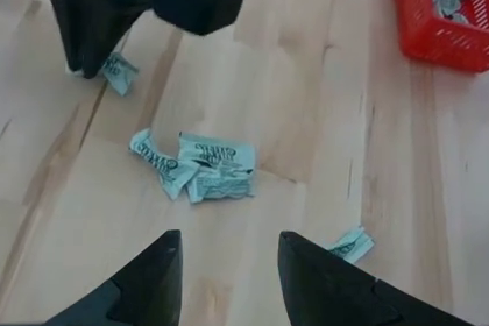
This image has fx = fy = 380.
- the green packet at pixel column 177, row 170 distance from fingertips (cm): 16.6
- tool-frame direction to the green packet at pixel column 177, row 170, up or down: down
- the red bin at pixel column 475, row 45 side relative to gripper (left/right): right
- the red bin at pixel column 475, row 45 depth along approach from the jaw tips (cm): 27.0
